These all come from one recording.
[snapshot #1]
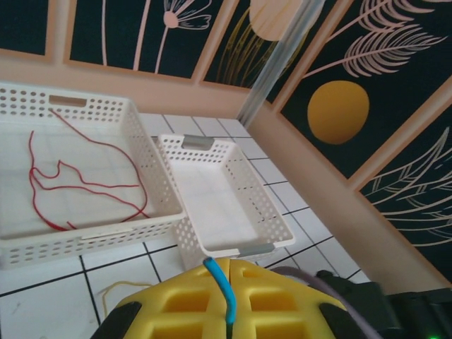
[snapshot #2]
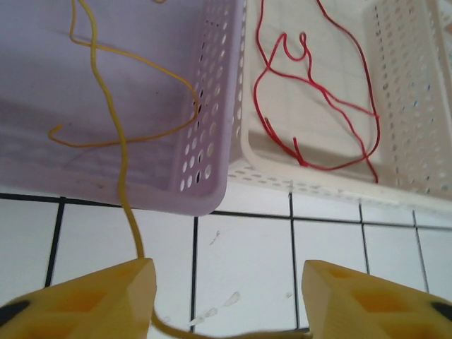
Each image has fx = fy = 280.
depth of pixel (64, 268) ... 18.4 cm
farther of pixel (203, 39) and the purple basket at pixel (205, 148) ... pixel (203, 39)
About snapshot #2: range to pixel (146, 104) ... 23.7 cm
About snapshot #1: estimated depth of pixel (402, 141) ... 66.7 cm
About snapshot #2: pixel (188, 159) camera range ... 21.3 cm
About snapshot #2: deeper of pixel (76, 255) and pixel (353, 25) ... pixel (353, 25)
